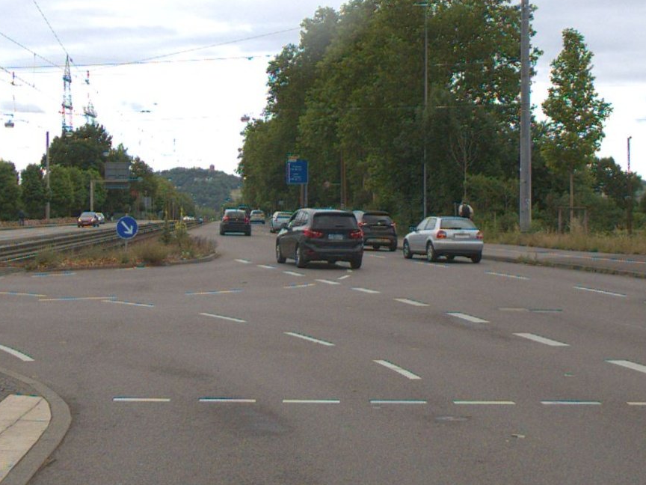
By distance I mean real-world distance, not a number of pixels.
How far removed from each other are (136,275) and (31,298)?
7.82 m

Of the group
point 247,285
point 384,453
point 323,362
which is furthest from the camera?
point 247,285

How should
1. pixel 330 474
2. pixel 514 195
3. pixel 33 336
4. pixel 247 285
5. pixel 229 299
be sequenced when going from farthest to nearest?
1. pixel 514 195
2. pixel 247 285
3. pixel 229 299
4. pixel 33 336
5. pixel 330 474

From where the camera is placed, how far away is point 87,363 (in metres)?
12.6

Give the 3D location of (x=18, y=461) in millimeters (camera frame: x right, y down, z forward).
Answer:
(-1906, 1302, 7508)

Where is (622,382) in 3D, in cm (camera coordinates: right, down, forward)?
(287, 128, 1177)

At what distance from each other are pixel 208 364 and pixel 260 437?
4.14m

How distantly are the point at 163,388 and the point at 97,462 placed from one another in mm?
3305

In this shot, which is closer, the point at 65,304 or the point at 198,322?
the point at 198,322

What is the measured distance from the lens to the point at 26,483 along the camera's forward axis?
6.94 metres

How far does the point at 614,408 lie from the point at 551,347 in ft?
14.8

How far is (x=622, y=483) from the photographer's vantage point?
7.37m

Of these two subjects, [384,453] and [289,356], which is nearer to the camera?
[384,453]

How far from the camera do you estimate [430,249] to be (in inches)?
1550

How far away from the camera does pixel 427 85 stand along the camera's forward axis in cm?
6671

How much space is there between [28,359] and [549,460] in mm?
6534

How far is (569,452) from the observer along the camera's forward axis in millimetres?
8283

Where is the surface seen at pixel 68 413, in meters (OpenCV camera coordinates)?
(-2.00, 1.28, 9.45)

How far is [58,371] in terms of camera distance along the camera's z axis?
11.9 metres

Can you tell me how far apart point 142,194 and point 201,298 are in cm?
1141

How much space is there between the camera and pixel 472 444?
8.43 metres

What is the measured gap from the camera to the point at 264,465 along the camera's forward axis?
7.82 metres

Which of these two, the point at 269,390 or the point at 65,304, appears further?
the point at 65,304
